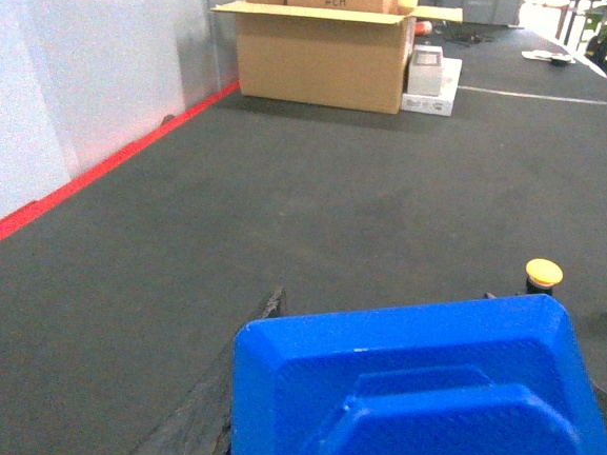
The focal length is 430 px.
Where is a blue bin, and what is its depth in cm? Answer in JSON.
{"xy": [482, 379], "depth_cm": 6.0}
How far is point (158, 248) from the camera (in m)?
0.63
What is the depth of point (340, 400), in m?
0.06
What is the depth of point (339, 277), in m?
0.58
